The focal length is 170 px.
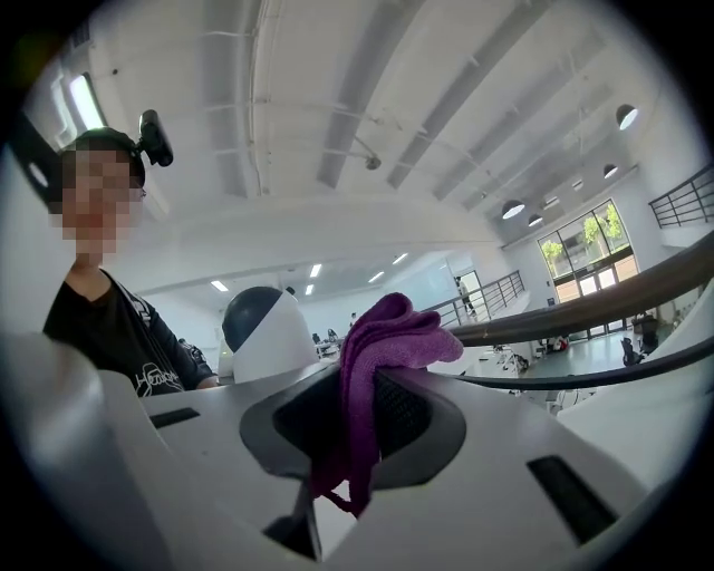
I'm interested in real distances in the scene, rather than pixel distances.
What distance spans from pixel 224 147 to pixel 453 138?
3.94 metres

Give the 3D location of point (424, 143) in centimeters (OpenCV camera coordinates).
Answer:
(129.3, -265.4, 252.8)

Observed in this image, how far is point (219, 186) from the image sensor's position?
6.645ft

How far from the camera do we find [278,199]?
8.563ft

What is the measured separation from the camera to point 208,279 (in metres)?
2.04

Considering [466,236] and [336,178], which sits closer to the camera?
[336,178]

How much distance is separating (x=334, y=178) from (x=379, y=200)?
44.98 inches

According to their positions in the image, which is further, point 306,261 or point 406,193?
point 406,193

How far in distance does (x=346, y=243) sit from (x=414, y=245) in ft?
5.25

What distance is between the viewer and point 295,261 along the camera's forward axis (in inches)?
100.41

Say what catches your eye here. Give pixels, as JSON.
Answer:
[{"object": "cloth", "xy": [374, 367]}]

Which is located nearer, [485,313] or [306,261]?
[306,261]

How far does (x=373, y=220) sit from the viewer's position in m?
3.29

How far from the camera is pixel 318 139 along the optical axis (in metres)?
2.06

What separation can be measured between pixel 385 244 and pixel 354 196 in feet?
3.87

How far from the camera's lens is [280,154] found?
203.8cm

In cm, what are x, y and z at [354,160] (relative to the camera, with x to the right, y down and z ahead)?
(-3.6, -211.2, 251.8)

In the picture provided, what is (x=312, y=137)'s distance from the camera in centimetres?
199.0
